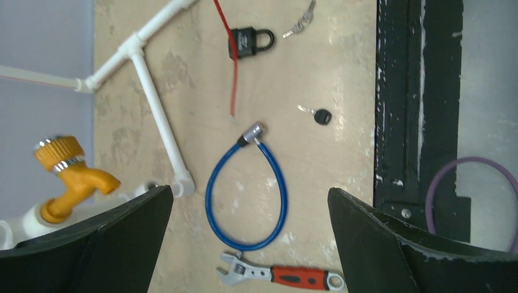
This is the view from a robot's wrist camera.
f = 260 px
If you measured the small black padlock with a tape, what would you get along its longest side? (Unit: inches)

About 2.9 inches.

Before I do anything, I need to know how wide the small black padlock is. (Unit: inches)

About 1.9 inches.

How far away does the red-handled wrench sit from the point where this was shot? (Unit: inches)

About 18.2 inches.

